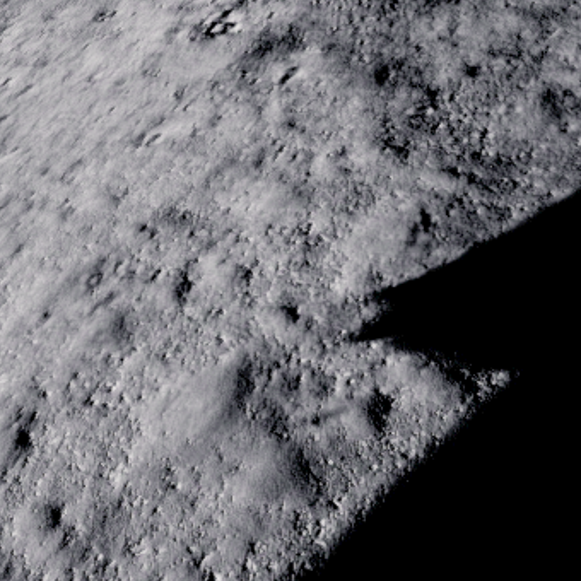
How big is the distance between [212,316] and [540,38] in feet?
33.5

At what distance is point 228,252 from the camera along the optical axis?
31.5ft

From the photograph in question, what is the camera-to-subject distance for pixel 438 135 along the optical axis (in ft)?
35.8

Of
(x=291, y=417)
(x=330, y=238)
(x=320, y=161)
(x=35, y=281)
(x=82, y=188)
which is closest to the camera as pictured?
(x=291, y=417)

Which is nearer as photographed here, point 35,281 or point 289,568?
point 289,568

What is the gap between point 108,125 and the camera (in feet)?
47.2

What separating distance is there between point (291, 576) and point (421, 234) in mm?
5664

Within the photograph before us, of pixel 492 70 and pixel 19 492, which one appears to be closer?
pixel 19 492

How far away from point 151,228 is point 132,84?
7.20 m

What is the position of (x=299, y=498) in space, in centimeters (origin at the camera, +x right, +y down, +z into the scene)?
(11, 228, 573)

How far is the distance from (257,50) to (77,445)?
41.2 ft

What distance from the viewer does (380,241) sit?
8964 mm

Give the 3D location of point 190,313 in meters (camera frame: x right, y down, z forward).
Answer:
(-1.56, 0.40, 8.60)

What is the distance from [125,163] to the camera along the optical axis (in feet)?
41.9

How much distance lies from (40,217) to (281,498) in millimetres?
8710

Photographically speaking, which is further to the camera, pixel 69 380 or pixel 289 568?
pixel 69 380

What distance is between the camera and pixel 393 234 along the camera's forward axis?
9.02 meters

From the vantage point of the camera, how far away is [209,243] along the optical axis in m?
9.90

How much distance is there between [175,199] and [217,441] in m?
6.04

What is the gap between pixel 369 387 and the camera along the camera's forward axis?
6.70 m

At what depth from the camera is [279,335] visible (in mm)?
7850

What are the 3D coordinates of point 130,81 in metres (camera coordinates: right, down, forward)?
(-4.49, -5.78, 16.22)

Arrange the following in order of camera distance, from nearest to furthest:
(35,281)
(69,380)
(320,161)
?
1. (69,380)
2. (35,281)
3. (320,161)
